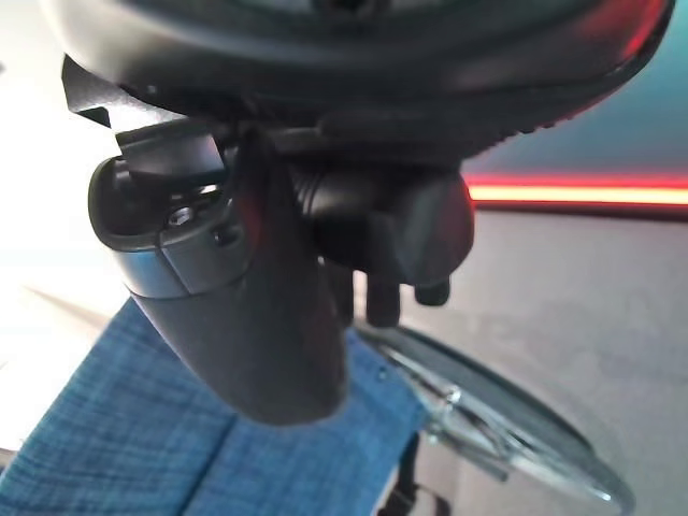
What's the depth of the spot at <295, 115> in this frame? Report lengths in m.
About 0.055 metres.
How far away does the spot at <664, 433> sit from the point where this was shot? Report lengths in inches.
About 21.8 inches.
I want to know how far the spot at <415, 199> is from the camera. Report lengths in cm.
About 7.4 centimetres.
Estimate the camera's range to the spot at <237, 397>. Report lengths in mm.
About 79 millimetres.
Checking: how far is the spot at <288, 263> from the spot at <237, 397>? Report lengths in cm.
About 3.7 centimetres.
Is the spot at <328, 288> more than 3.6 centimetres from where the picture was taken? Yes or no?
Yes.
